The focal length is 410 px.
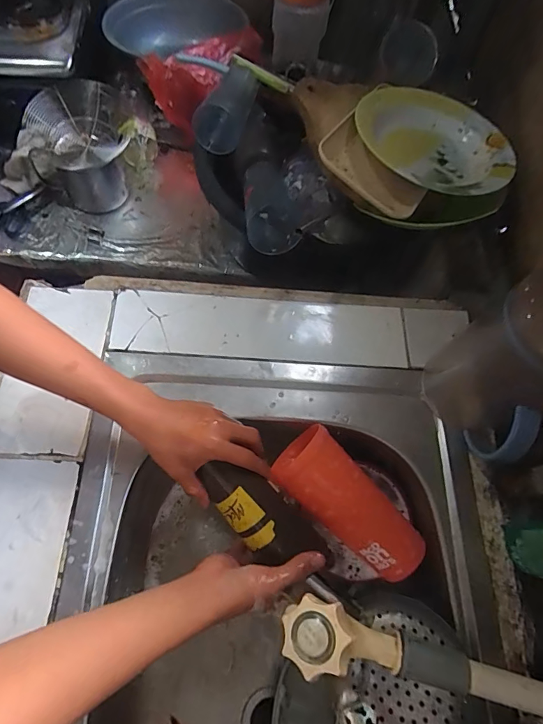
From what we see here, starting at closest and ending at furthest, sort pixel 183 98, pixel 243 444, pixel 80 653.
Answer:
pixel 80 653, pixel 243 444, pixel 183 98

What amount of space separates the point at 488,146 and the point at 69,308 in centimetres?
62.4

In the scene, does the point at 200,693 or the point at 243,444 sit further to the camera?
the point at 200,693

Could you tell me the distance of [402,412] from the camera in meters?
0.543

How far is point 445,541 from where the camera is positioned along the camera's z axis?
1.607 feet

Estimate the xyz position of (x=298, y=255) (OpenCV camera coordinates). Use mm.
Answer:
(45, -185, 731)

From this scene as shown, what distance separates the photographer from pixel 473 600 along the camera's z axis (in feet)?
1.506

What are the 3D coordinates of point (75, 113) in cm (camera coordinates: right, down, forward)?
(-36.5, -46.0, 75.2)

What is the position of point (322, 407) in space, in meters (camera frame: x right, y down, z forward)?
(0.063, 0.059, 0.529)

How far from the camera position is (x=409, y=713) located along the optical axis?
45.1 centimetres

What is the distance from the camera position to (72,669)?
0.285m

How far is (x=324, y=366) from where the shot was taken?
21.77 inches

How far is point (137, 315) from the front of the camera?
0.550 m

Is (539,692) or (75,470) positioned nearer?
(539,692)

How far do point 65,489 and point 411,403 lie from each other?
0.433 m

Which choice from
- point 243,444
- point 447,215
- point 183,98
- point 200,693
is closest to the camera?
point 243,444

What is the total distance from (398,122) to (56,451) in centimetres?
64.2

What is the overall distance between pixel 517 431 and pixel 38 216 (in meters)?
0.878

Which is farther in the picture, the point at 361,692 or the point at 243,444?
the point at 361,692

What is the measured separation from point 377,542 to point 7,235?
0.827 metres

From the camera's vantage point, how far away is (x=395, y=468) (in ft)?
1.714

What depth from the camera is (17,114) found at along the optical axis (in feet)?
2.546

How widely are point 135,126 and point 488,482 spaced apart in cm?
87.2
